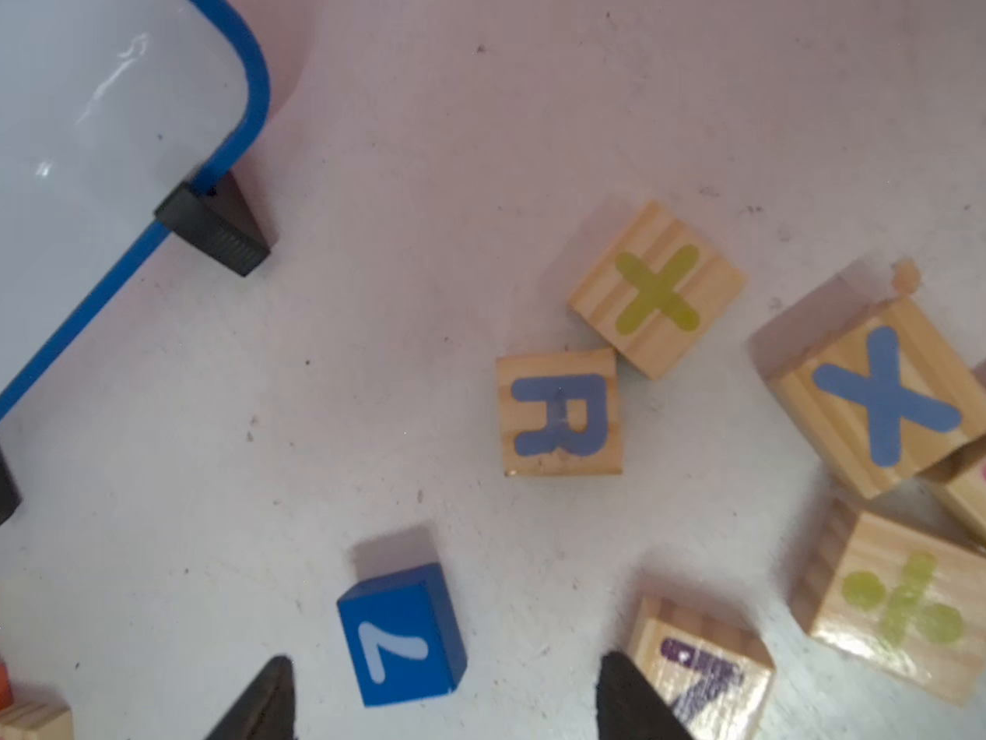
Measure the gap from the fingertips to the whiteboard @ column 44, row 86. Answer in mm. No need to be exact. Return JSON. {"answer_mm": 157}
With depth held fixed, what translation aligns the gripper with the block @ column 661, row 283 (mm)? No need to be exact. Return JSON. Use signs: + is right and up. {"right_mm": 48, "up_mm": 52}
Suppose you drive the end effector forward by 90mm. Would you still come up short of the block @ column 661, row 283? Return JSON. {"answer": false}
